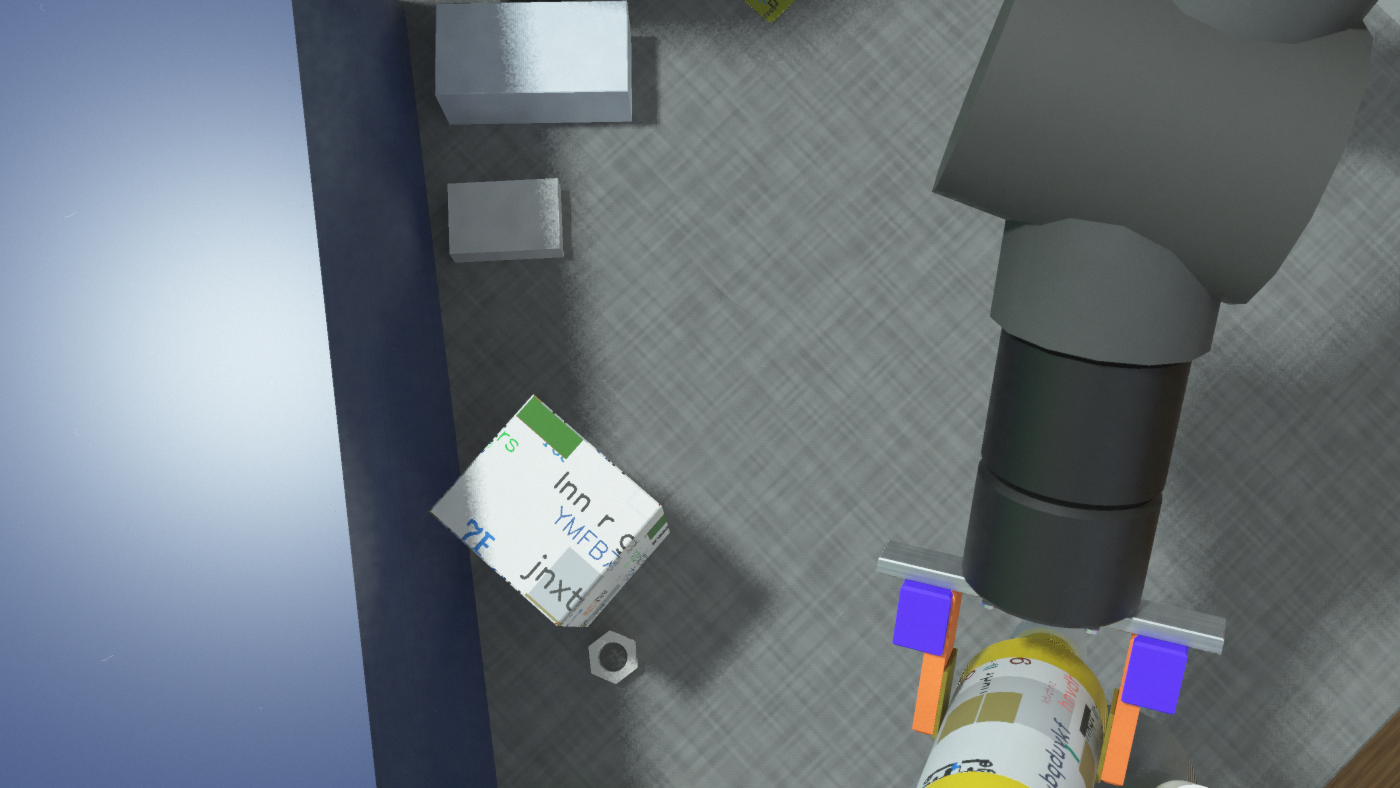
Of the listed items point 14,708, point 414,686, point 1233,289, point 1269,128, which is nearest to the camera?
point 1269,128

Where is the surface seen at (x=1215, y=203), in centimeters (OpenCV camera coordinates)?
(14.5, -5.3, 43.5)

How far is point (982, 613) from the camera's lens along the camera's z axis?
0.878m

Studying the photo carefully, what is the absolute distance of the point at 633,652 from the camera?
86.1 cm

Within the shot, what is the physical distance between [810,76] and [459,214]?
22.4cm

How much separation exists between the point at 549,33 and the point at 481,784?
0.413 m

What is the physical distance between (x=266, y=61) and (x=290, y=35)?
14mm

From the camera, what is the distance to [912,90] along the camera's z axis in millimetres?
924

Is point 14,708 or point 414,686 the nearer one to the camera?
point 14,708

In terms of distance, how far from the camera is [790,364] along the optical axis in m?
0.899

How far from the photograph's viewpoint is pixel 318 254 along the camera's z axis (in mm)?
590

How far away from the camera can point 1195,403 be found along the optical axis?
89.6cm

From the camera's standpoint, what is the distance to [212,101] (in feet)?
1.967

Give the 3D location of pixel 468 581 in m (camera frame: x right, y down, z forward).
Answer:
(-0.129, 0.104, 0.862)

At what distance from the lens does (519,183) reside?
2.932ft

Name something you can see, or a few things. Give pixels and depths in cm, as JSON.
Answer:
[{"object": "nut", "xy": [597, 664], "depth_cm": 86.0}]

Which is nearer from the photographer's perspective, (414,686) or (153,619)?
(153,619)

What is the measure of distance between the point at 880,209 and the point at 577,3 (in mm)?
211
